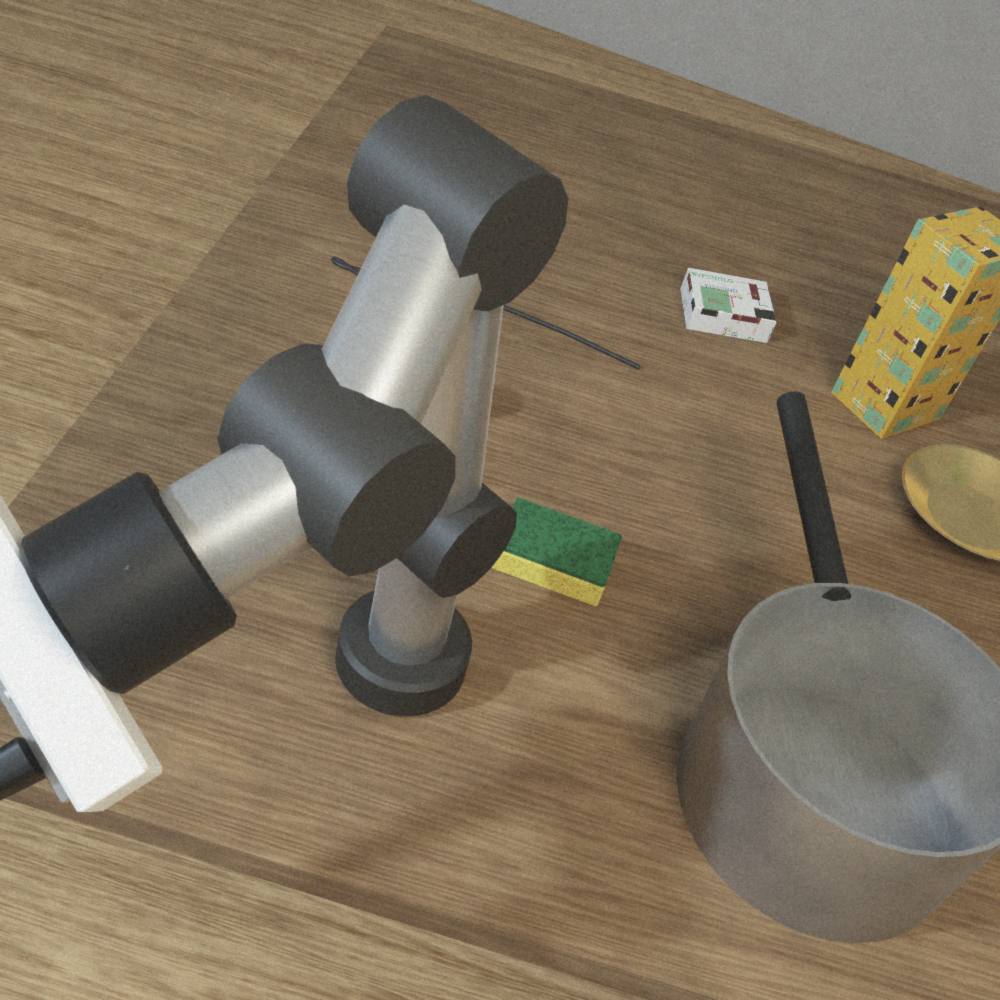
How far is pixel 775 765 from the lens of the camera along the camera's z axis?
818 millimetres

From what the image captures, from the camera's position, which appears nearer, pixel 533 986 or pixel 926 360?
pixel 926 360

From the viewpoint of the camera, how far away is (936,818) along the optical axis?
813 millimetres

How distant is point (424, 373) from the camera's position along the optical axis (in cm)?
50.2

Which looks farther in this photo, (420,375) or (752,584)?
(752,584)

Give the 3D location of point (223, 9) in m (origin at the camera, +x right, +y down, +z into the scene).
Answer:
(-0.813, -1.443, 3.488)

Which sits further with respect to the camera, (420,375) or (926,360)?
(926,360)

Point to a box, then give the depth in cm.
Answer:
(727, 305), 117.5 cm

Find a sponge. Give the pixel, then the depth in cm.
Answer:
(559, 552), 88.8 cm

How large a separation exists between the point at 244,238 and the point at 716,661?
61.2cm

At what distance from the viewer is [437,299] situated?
1.655ft

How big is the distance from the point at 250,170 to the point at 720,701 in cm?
247.7

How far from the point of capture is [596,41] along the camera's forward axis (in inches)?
150.08

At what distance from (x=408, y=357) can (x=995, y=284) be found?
2.329 ft

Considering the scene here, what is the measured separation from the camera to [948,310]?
3.329 ft

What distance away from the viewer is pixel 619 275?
1.227 meters

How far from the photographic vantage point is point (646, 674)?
85.8cm

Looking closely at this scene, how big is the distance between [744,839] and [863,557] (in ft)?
1.156

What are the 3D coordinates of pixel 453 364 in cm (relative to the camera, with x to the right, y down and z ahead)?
(-2.3, -6.7, 58.5)
